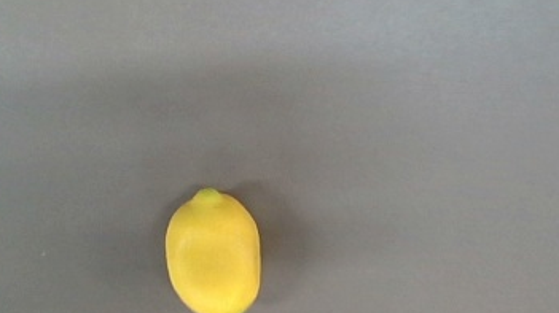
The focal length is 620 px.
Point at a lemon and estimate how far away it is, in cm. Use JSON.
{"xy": [214, 253], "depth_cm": 39.4}
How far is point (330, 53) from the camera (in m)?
0.40
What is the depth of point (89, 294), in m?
0.46
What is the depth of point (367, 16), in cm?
39.6
